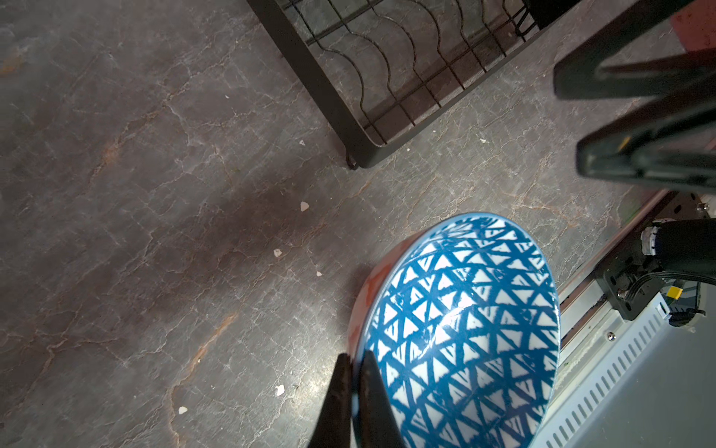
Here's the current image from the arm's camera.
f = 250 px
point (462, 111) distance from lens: 292 millimeters
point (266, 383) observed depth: 228 millimeters
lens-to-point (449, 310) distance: 156 millimeters
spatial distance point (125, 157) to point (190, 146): 52 millimeters
